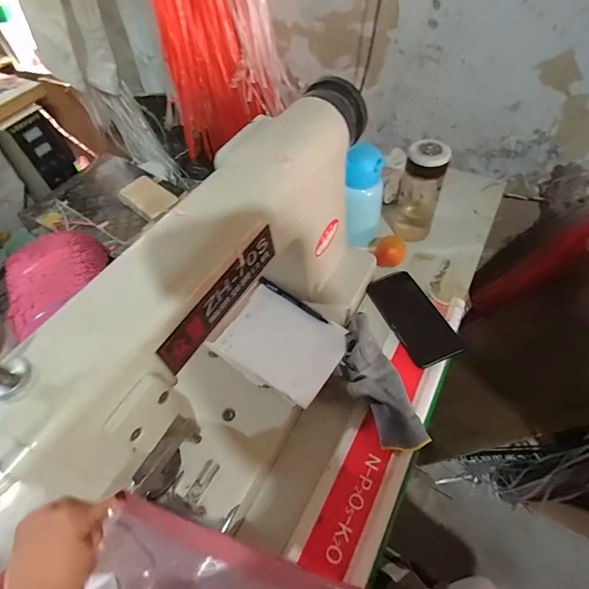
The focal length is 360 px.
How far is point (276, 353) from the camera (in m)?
0.51
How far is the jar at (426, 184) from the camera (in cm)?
64.0
